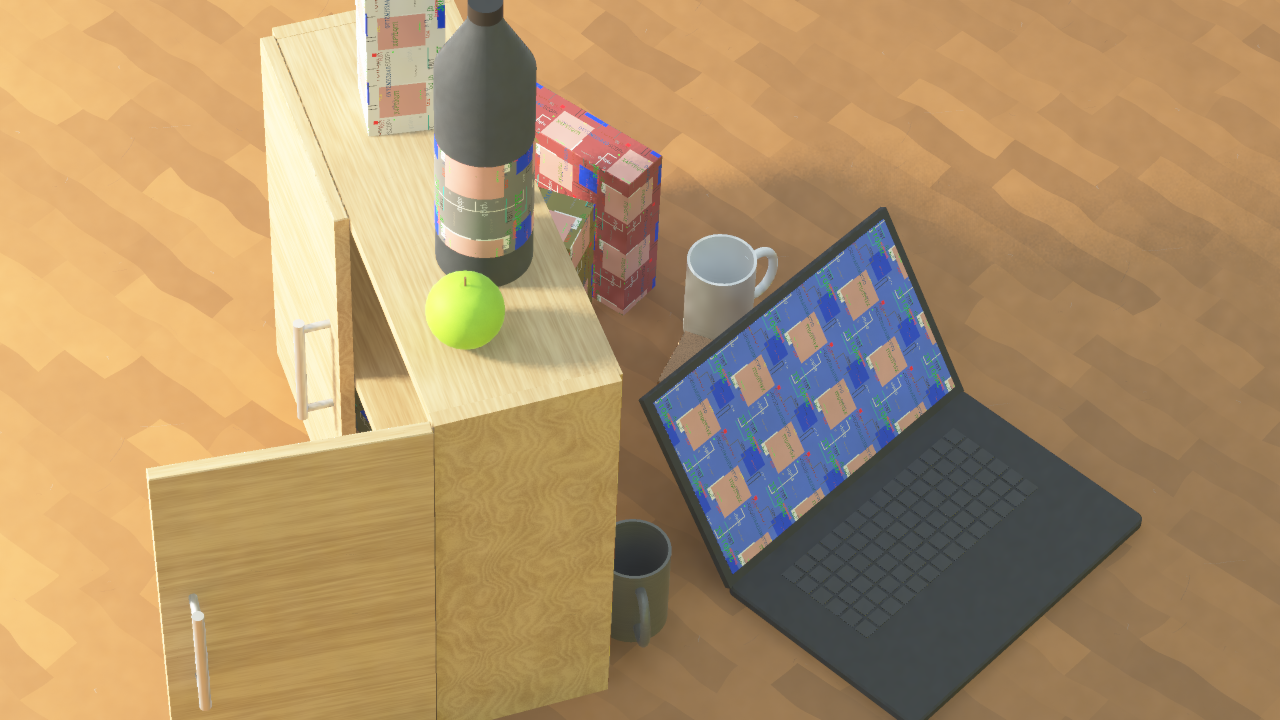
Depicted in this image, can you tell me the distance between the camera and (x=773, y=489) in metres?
3.86

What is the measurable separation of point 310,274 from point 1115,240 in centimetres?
93.6

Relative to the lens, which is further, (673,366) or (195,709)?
(673,366)

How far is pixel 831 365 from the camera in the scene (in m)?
3.90

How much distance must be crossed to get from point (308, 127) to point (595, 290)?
0.56 meters

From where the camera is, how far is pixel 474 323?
339.4 cm

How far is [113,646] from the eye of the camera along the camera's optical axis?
3776 millimetres

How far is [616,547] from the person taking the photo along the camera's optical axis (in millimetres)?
3793

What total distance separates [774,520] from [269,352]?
564 mm

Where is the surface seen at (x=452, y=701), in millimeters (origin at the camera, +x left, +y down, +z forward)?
(176, 321, 3690)

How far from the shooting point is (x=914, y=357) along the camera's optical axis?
13.005 ft

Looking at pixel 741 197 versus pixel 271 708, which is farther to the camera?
pixel 741 197

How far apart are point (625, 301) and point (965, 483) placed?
0.41 meters

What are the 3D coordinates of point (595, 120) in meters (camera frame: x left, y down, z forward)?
(0.045, -0.243, 3.985)

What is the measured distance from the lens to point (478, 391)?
340.6 centimetres

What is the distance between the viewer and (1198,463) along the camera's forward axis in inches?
156.37
